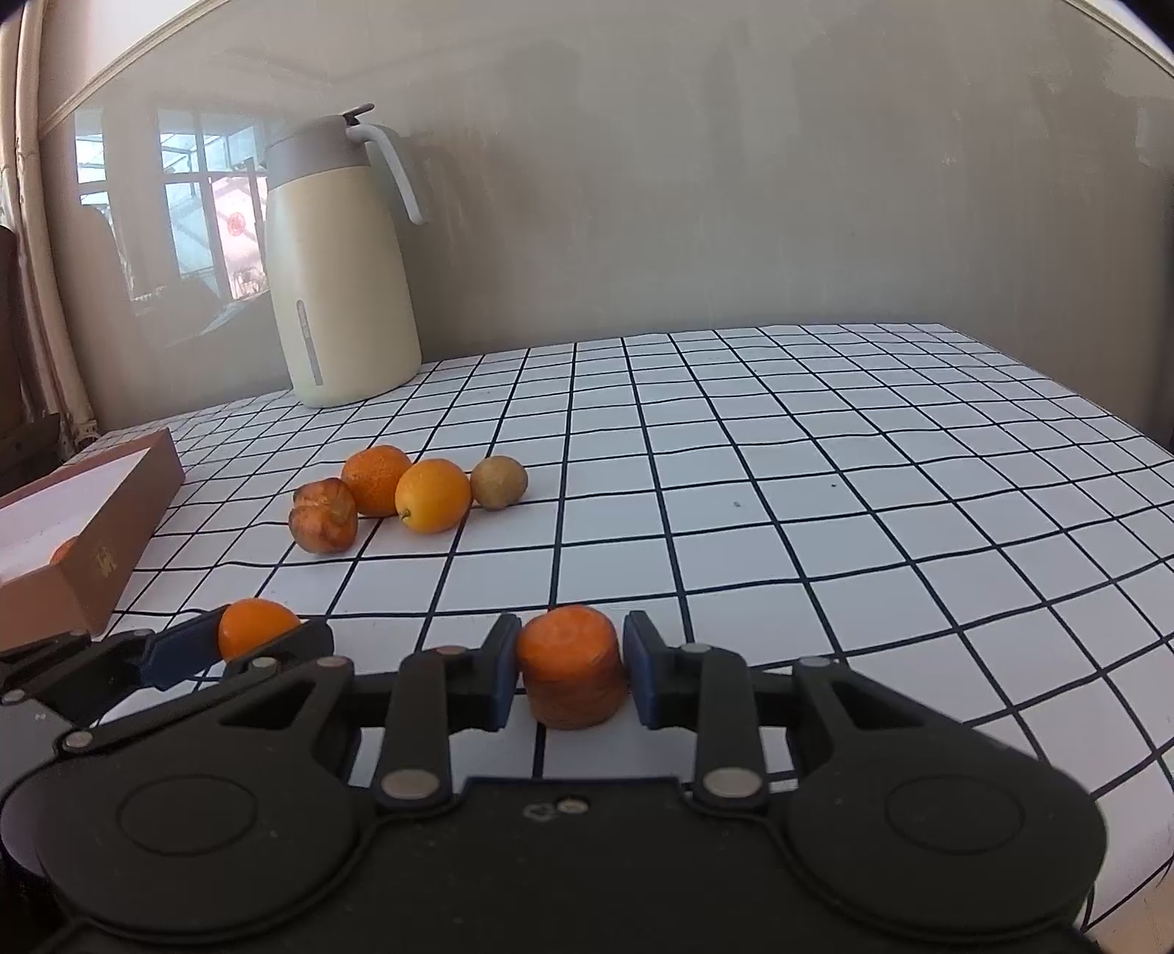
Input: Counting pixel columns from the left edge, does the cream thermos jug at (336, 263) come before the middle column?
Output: yes
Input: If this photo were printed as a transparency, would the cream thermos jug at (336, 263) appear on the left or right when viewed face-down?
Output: right
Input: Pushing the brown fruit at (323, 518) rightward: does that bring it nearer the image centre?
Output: yes
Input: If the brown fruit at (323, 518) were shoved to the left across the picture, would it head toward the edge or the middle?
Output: the edge
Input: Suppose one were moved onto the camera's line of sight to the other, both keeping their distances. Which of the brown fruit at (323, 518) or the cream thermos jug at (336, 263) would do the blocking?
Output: the brown fruit
